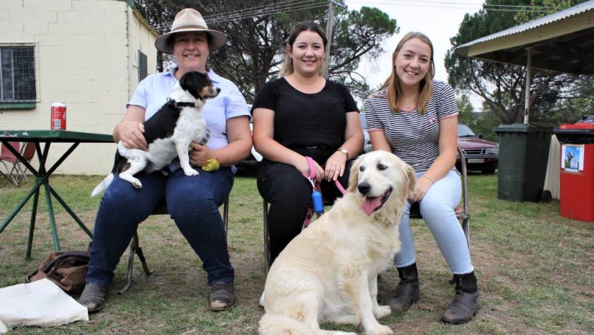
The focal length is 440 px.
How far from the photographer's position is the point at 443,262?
3786 mm

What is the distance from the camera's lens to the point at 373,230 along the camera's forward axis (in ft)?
7.88

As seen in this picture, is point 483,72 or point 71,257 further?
point 483,72

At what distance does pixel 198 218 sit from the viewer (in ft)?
8.69

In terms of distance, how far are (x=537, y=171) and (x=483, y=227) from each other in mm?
2512

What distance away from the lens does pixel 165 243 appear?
4402 mm

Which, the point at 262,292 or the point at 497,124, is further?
the point at 497,124

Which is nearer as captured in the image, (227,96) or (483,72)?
(227,96)

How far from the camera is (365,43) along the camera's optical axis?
2149 centimetres

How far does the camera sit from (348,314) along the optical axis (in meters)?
2.48

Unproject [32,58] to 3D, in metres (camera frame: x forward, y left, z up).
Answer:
(9.55, 5.76, 2.37)

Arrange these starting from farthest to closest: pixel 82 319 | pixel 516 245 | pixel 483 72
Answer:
pixel 483 72, pixel 516 245, pixel 82 319

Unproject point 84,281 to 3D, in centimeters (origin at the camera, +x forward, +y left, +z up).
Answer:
(283, 137, -74)

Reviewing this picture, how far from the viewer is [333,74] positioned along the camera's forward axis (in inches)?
843

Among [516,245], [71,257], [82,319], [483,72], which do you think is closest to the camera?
[82,319]

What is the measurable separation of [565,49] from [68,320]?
8969 mm

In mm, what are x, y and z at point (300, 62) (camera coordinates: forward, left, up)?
(3129, -24, 751)

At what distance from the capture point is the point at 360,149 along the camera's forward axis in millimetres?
3200

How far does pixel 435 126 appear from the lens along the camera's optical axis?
296 centimetres

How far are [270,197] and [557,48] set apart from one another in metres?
7.59

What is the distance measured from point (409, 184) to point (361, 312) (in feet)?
2.57

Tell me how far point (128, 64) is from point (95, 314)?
27.0 ft

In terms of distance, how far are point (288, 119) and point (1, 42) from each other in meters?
9.27
